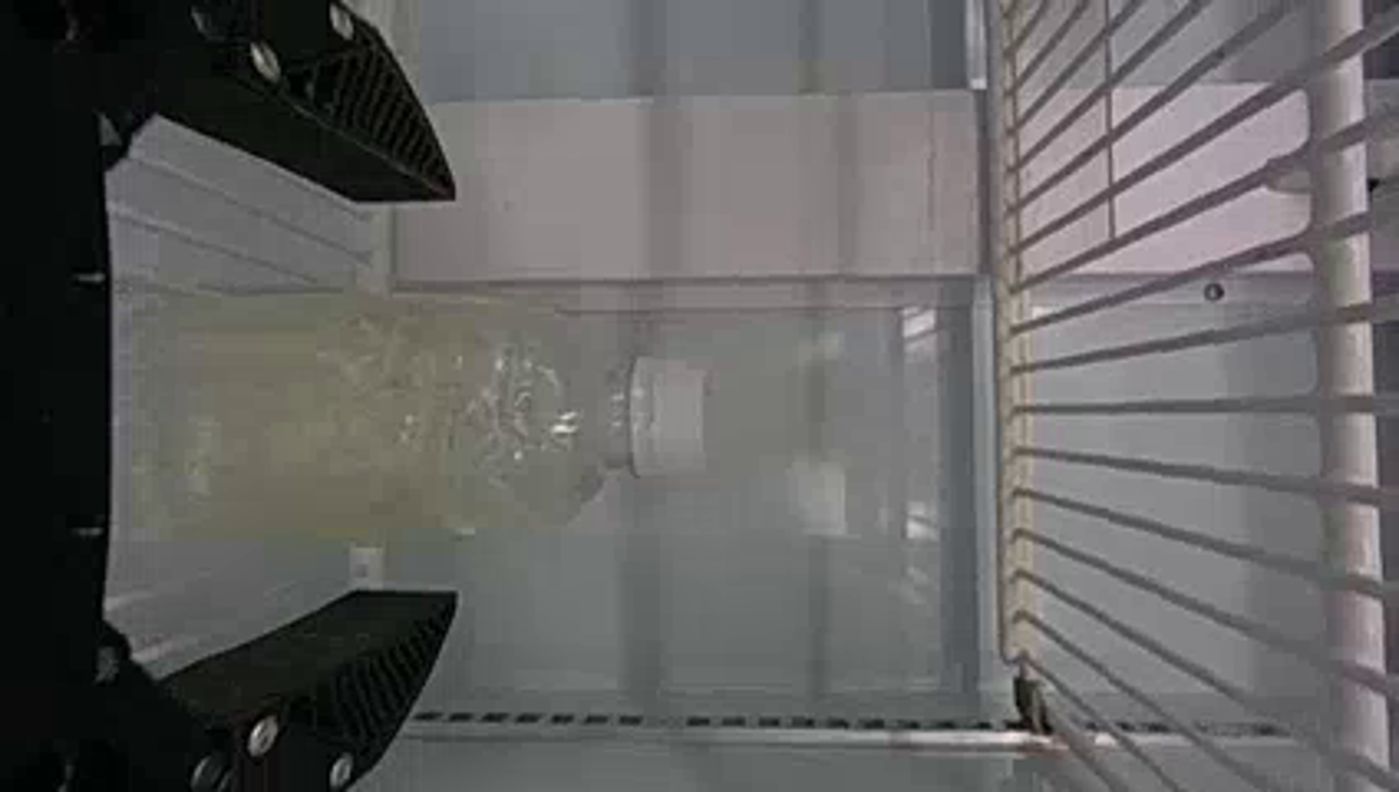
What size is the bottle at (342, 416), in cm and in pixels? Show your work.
Actual size ≈ 12.7 cm
Edge pixels: (131, 411), (701, 427)
Size in pixels = √((701 - 131)² + (427 - 411)²) = 570 px
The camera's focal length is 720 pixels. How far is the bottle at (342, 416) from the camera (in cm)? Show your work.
Depth = focal length × actual size / size in pixels = 720 × 12.7 / 570 = 16.0 cm
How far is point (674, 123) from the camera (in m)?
0.321
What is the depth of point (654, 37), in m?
0.339
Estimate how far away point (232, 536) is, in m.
0.172
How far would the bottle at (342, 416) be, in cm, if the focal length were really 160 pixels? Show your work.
Depth = focal length × actual size / size in pixels = 160 × 12.7 / 570 = 3.6 cm
